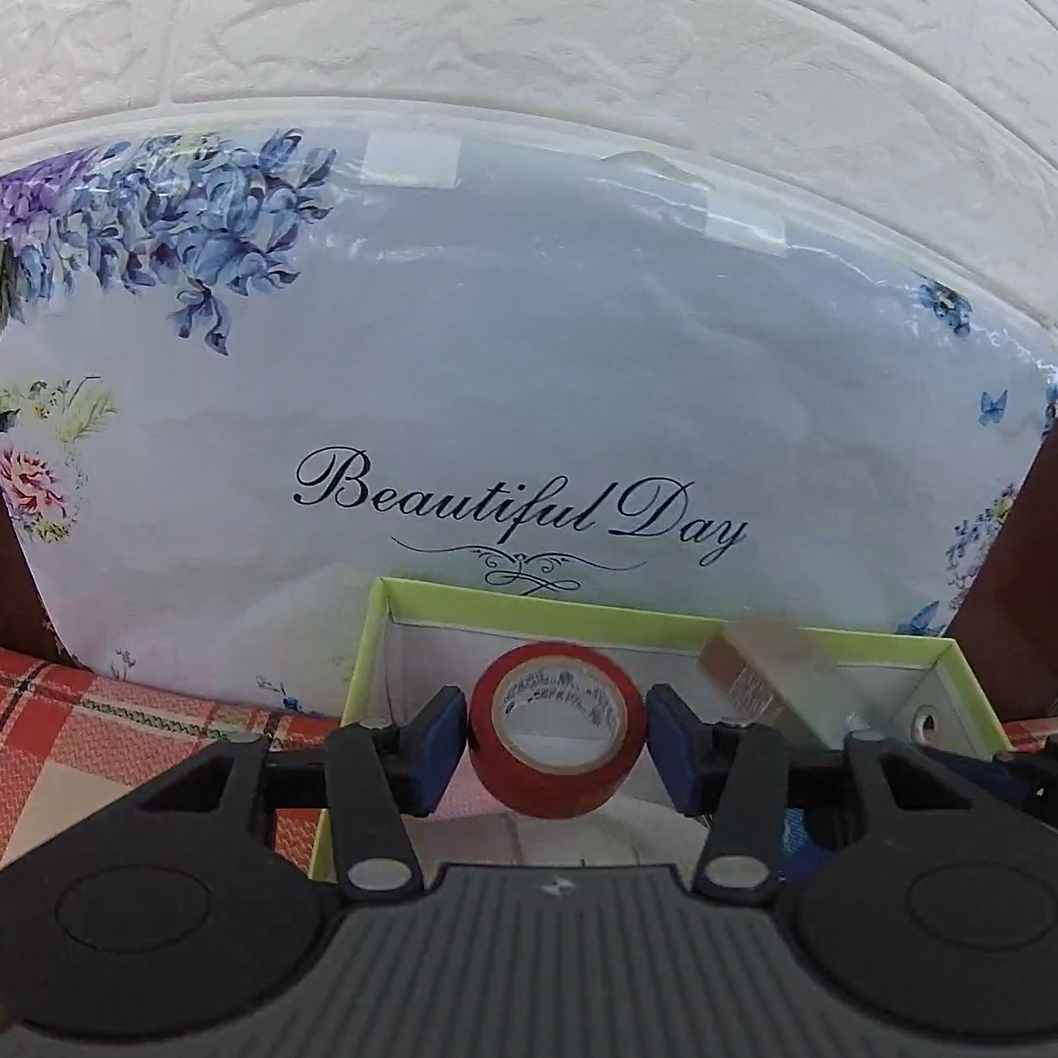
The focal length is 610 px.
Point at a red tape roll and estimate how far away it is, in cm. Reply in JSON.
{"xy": [557, 773], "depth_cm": 12.9}
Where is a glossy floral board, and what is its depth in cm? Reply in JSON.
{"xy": [273, 369], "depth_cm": 17.8}
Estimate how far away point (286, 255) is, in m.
0.158
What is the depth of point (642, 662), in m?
0.249
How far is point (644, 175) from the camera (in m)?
0.162
